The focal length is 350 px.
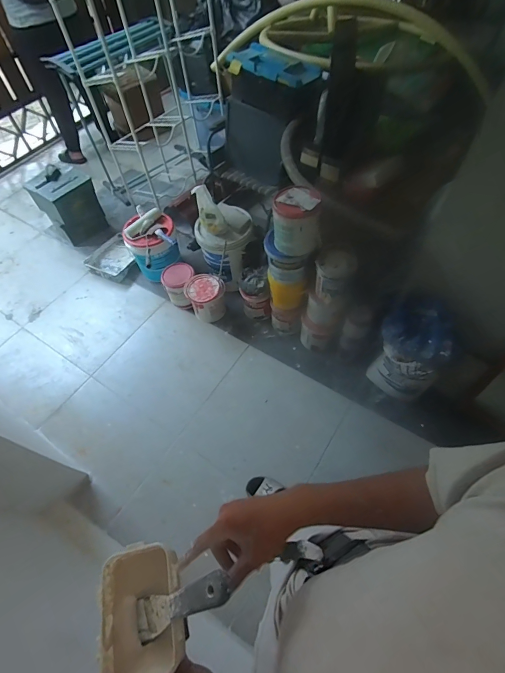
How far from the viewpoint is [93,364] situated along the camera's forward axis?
1857 millimetres

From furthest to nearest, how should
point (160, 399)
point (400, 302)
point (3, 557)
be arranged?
point (160, 399) → point (400, 302) → point (3, 557)

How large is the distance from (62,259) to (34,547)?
75.28 inches

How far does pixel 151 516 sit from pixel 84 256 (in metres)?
1.66

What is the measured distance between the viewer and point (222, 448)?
1.56 m

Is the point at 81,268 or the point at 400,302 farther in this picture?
the point at 81,268

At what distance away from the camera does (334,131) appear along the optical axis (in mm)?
1381

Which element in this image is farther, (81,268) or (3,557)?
(81,268)

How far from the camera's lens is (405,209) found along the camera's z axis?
4.807 feet

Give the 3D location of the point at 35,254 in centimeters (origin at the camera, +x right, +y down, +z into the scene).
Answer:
(-147.8, -55.8, 237.2)

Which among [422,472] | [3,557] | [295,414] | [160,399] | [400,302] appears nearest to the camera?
[422,472]

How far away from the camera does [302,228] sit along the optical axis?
131.4 centimetres

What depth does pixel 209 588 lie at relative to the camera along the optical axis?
15.50 inches

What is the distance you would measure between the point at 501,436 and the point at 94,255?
2342mm

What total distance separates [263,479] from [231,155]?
1.72 m

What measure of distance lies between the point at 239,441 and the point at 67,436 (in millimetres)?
810

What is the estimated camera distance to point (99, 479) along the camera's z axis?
150.2 centimetres

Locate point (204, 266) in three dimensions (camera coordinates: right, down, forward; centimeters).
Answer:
(-30.3, -43.8, 219.6)

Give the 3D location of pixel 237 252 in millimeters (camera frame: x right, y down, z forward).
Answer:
(-79, -438, 1816)

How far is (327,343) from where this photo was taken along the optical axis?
1695 millimetres

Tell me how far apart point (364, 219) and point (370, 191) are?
0.595 ft

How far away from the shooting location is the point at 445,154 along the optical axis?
1.32 m

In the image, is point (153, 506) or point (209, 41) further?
point (209, 41)
